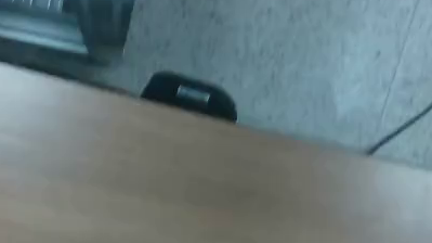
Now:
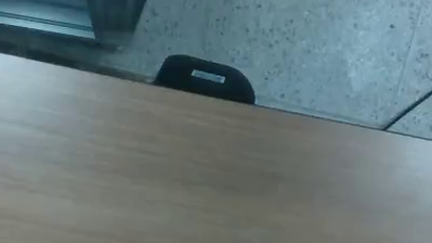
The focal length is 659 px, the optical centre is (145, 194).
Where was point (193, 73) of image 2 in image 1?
[179, 89]
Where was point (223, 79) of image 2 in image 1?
[208, 97]
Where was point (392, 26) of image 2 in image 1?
[378, 53]
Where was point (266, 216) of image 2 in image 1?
[246, 231]
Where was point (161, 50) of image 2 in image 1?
[153, 67]
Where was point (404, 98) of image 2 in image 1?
[388, 124]
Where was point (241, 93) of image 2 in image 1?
[225, 111]
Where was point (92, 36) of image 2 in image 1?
[84, 50]
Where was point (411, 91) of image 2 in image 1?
[395, 118]
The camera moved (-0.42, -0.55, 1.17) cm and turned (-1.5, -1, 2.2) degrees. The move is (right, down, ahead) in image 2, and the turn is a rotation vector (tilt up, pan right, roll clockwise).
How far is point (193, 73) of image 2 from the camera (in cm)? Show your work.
In image 1: (179, 89)
Lens distortion: small
With the camera's turn undone = (179, 89) rotated by (1.5, 1, -2.2) degrees = (186, 70)
Disparity in x = 186 − 193 = -7 px, too small to triangulate
Depth by eye ≈ 87.2 cm
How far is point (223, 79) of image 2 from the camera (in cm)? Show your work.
In image 1: (208, 97)
Lens distortion: small
With the camera's turn undone = (208, 97) rotated by (1.5, 1, -2.2) degrees = (216, 77)
Disparity in x = 216 − 223 = -7 px, too small to triangulate
Depth by eye ≈ 87.0 cm
